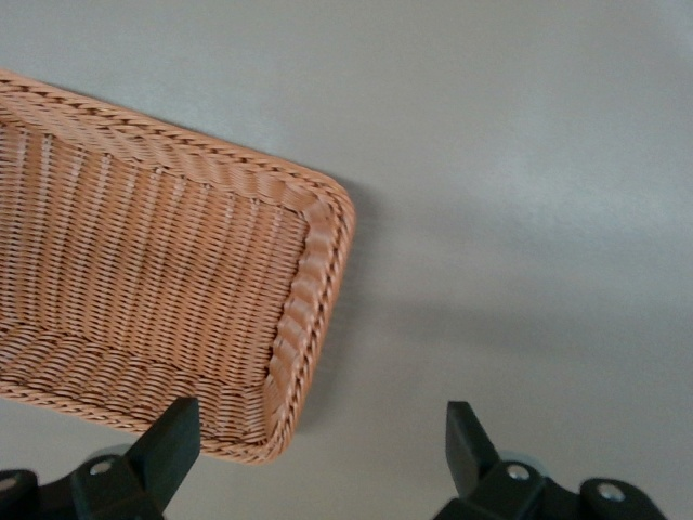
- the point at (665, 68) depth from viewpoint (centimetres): 34.8
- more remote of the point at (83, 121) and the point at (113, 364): point at (113, 364)
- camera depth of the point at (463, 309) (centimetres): 38.7
